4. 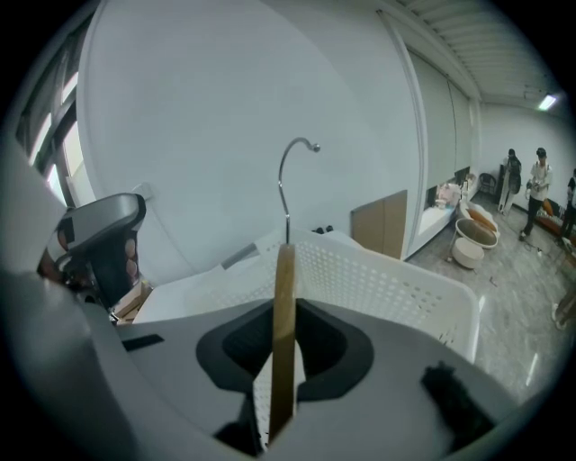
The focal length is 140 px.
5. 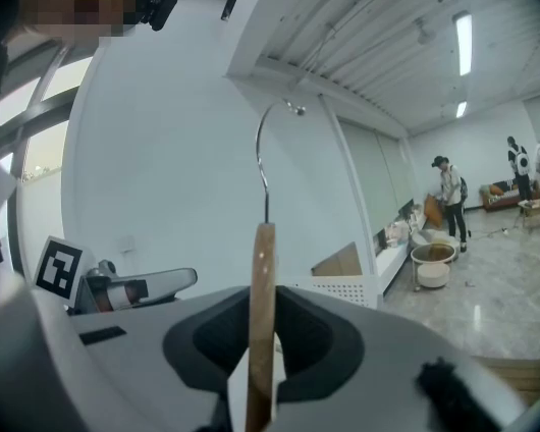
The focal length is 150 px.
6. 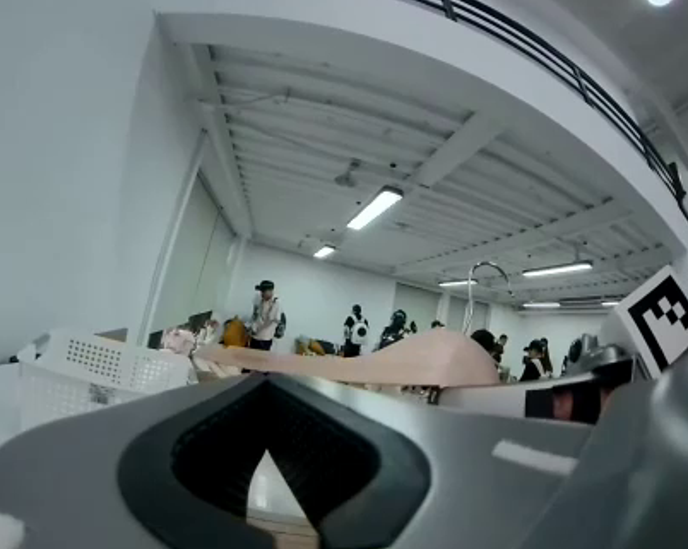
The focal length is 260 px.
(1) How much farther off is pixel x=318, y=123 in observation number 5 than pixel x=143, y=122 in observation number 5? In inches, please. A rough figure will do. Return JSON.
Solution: {"answer_in": 28}
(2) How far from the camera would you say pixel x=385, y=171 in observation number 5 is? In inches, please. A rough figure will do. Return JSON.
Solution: {"answer_in": 101}
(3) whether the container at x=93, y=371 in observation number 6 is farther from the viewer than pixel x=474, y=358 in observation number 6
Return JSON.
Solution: {"answer": true}
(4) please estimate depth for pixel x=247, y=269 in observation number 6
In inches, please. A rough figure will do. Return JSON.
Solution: {"answer_in": 210}
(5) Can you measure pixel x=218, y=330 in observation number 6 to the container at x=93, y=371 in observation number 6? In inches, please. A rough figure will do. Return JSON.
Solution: {"answer_in": 202}
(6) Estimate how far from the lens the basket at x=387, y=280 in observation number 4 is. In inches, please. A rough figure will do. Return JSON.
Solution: {"answer_in": 7}
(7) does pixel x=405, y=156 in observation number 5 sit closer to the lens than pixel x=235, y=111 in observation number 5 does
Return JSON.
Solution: {"answer": false}
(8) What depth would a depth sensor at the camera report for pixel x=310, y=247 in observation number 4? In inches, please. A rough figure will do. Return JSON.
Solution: {"answer_in": 11}
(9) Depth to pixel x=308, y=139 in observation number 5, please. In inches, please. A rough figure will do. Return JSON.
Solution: {"answer_in": 50}
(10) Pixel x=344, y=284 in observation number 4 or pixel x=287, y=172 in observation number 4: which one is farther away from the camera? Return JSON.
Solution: {"answer": "pixel x=287, y=172 in observation number 4"}
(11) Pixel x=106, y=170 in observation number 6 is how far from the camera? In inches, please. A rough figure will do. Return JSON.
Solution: {"answer_in": 31}
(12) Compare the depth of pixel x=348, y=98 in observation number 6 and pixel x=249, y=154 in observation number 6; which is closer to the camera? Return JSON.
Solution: {"answer": "pixel x=348, y=98 in observation number 6"}
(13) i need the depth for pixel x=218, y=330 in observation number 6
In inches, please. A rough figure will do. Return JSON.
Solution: {"answer_in": 199}
